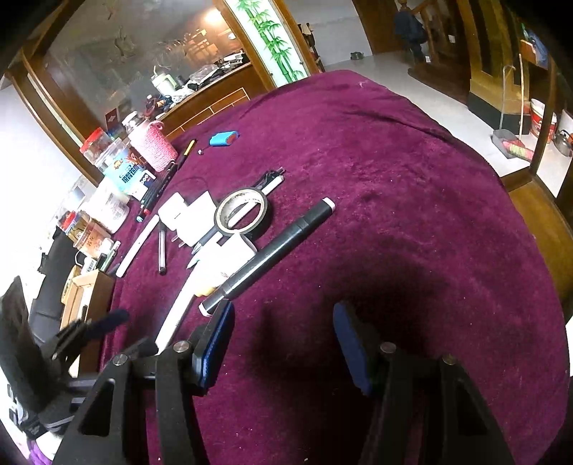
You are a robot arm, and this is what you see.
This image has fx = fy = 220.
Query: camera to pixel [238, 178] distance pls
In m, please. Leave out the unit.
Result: 0.296
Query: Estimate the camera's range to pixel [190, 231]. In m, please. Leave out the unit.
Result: 0.236
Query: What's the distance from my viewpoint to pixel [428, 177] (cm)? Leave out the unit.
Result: 16.5
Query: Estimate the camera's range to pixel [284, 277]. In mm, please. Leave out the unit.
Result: 177
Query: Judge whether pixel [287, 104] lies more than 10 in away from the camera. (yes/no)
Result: Yes
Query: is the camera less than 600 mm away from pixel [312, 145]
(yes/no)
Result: Yes
